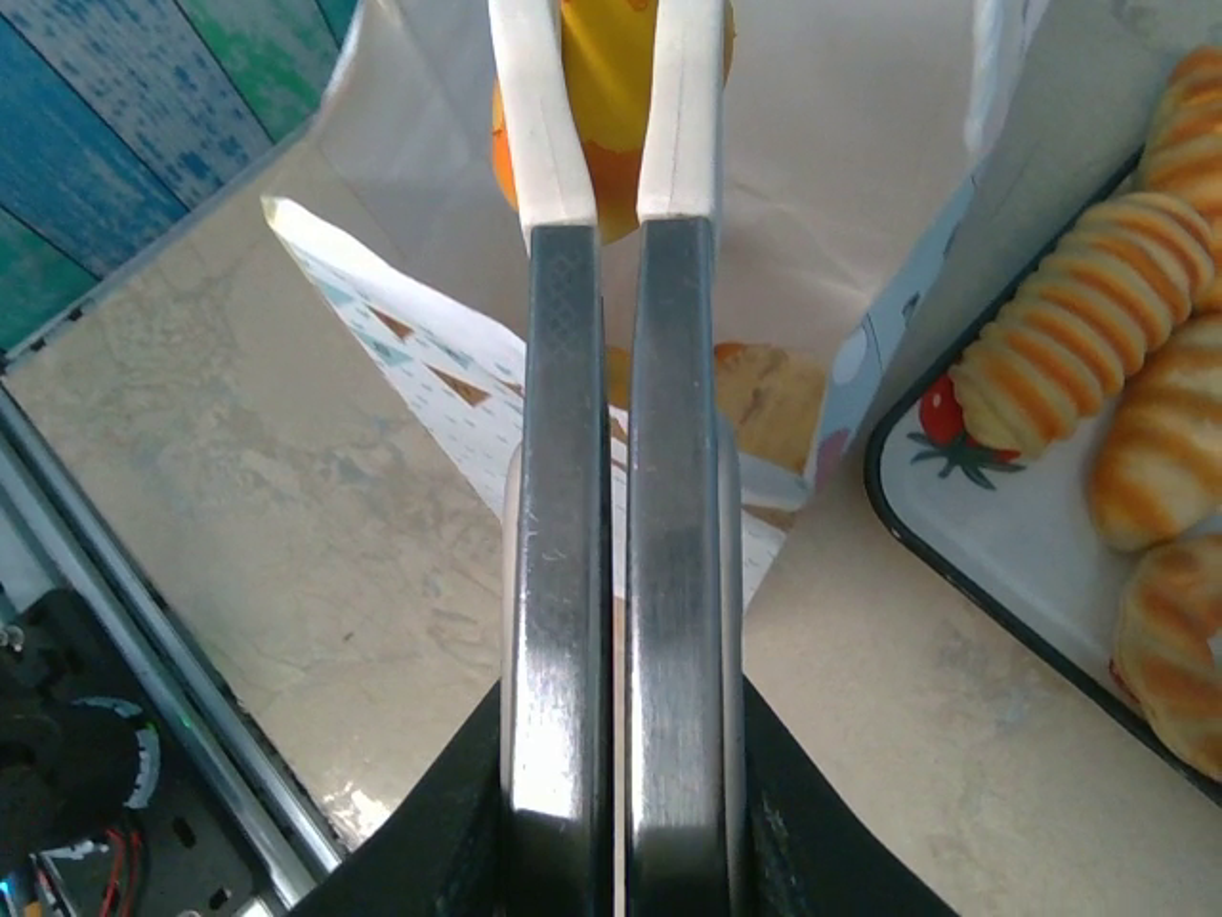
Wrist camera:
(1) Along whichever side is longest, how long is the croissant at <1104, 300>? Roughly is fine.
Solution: 0.15 m
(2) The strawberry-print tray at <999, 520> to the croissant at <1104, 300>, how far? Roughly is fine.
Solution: 0.11 m
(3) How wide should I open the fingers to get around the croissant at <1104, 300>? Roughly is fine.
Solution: 0.07 m
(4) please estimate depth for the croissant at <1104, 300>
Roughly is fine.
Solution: 0.35 m
